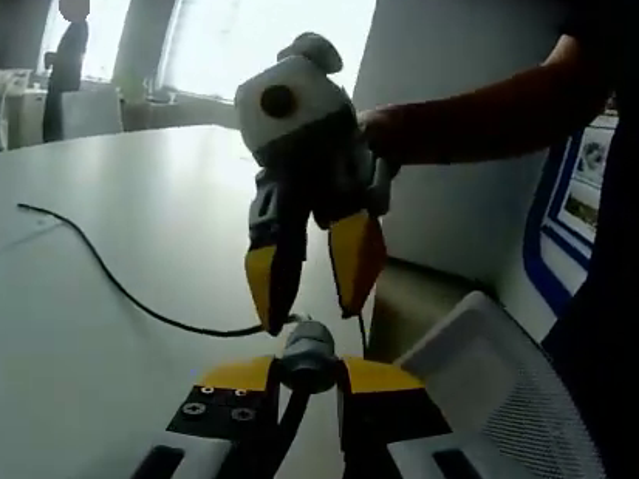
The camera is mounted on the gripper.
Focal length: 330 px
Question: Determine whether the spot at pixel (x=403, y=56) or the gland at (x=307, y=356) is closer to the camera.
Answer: gland at (x=307, y=356)

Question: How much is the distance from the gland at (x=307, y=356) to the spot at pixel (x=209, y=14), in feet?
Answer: 10.0

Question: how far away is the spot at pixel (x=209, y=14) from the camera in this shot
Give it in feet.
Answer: 7.3

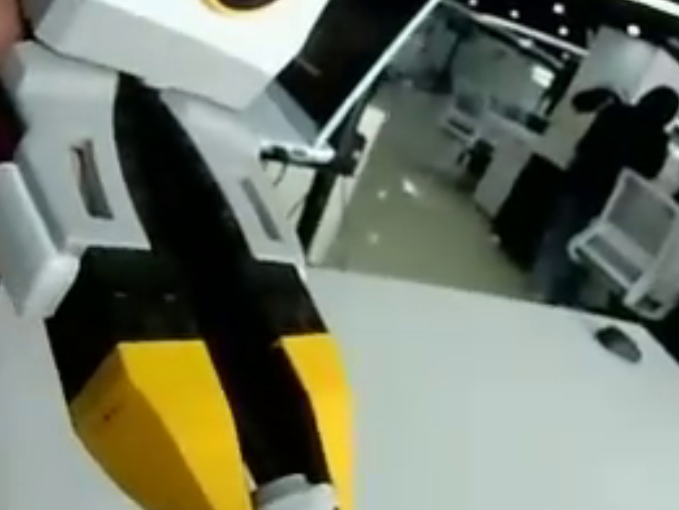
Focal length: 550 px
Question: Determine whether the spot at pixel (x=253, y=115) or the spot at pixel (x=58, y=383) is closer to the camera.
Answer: spot at pixel (x=58, y=383)

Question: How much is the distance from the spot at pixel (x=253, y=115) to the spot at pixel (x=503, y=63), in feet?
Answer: 16.9

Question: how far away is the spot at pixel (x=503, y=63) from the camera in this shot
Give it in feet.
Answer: 17.0

